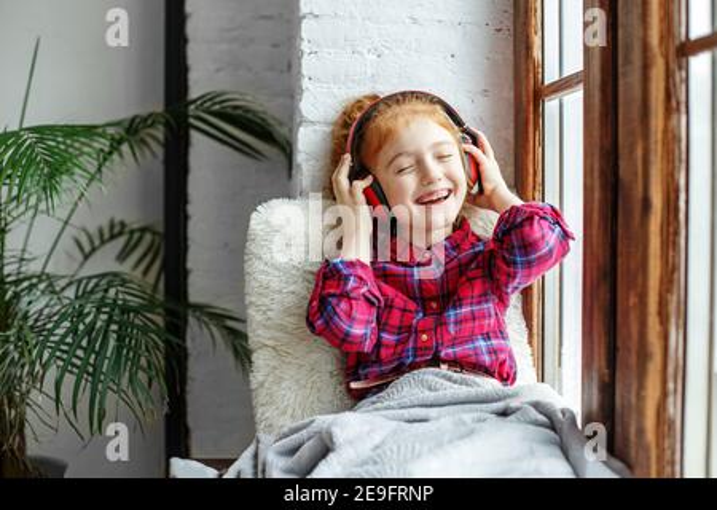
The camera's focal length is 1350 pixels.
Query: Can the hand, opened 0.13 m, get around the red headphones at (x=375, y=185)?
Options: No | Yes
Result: No
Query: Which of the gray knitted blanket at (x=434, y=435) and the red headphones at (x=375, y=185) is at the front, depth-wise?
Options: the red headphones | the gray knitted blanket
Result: the gray knitted blanket
